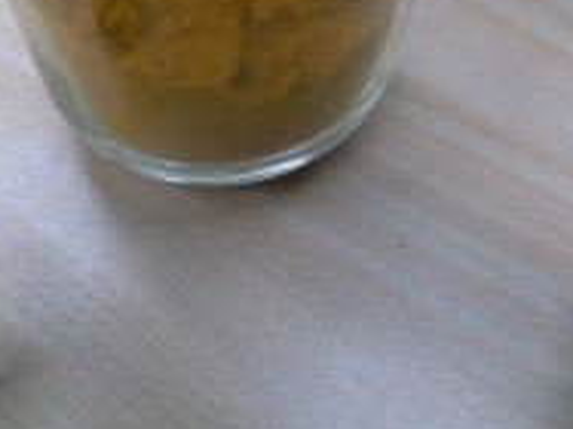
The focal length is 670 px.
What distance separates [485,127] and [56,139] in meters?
0.108

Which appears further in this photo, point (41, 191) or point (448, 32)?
point (448, 32)

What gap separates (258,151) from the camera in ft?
0.470

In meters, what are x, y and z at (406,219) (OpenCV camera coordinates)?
(0.028, 0.001, 0.157)

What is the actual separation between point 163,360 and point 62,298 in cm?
2.7

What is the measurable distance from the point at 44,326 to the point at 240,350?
0.140 feet

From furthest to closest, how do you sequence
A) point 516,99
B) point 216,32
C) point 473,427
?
point 516,99 → point 473,427 → point 216,32

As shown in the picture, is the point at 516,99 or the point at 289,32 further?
the point at 516,99

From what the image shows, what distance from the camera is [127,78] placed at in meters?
0.123

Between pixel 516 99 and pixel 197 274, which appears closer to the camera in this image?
pixel 197 274

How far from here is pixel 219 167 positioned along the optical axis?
0.146 metres

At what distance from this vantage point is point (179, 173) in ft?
0.484

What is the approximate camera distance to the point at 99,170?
161 mm

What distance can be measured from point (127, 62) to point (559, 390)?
4.25 inches

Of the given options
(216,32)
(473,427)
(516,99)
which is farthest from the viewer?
(516,99)

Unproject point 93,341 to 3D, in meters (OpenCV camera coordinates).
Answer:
(-0.041, 0.027, 0.139)

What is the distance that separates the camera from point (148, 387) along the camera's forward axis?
0.443ft

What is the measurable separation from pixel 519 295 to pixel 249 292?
59mm

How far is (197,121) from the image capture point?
132mm

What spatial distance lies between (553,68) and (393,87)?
4.3 cm

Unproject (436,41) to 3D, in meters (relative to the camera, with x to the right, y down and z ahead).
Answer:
(0.041, -0.047, 0.185)

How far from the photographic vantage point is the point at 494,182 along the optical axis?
0.163 m

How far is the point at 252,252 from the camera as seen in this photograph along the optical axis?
15.1cm
